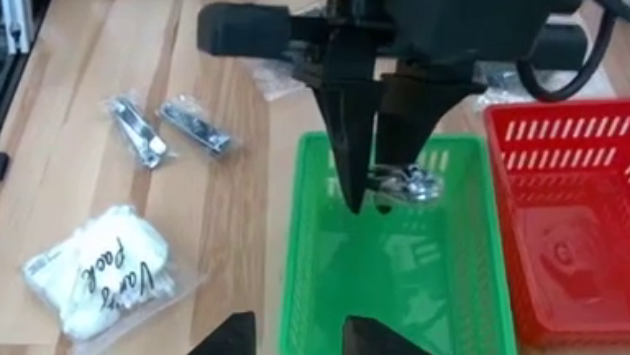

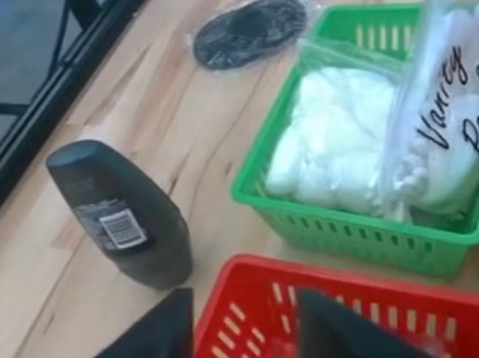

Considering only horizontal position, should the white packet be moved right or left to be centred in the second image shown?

left

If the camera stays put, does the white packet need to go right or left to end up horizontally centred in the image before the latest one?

right

